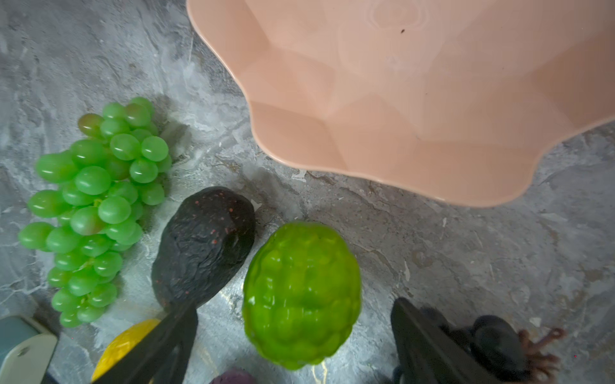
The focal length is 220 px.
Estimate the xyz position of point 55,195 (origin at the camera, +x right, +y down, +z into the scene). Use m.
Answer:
(-0.167, 0.005, 0.152)

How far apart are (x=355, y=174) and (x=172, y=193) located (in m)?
0.165

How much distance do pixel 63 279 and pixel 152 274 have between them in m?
0.095

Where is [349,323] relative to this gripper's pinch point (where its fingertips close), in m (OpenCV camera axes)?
(0.030, 0.013, 0.013)

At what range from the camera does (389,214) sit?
16.0 centimetres

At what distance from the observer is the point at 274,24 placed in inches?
5.96

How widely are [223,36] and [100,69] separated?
18.9 centimetres

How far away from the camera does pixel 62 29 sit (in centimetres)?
24.0

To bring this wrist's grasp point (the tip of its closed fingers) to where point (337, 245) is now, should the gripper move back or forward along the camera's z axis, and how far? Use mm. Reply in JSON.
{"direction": "forward", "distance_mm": 26}

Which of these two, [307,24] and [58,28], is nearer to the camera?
[307,24]

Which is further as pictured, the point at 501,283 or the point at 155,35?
the point at 155,35

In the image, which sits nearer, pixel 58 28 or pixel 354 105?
pixel 354 105

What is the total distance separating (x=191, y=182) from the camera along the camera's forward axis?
0.634 ft

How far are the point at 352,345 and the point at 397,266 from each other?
63 mm

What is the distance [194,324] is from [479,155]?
0.514 ft

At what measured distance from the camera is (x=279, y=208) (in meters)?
0.176

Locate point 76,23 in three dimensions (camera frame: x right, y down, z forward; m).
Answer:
(-0.237, -0.171, 0.237)

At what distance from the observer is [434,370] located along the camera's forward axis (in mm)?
74

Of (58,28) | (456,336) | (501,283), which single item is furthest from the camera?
(58,28)

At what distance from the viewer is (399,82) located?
0.516 ft

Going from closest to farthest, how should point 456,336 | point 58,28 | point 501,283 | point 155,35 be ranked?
point 456,336
point 501,283
point 155,35
point 58,28

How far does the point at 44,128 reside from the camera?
232 mm

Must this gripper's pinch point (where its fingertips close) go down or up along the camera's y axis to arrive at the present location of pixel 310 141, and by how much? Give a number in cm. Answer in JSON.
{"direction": "up", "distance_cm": 7.5}

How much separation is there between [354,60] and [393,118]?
0.059 meters

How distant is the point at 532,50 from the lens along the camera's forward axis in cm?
12.9

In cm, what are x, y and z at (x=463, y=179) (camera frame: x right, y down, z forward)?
(8.3, -0.4, 10.4)

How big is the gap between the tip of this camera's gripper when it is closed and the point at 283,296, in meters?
0.009
